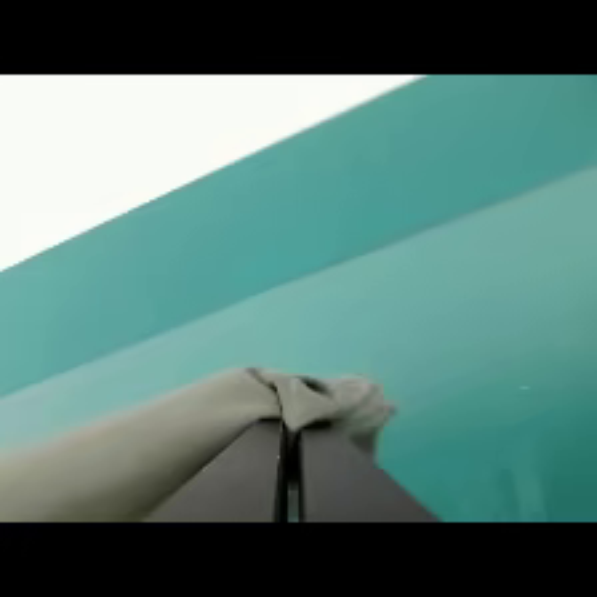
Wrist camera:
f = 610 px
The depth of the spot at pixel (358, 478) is 0.13 m.
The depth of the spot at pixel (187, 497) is 0.11 m.
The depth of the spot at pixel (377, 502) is 0.11 m.
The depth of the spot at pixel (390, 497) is 0.11 m.
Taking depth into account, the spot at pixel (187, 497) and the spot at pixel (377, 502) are 0.04 m apart.
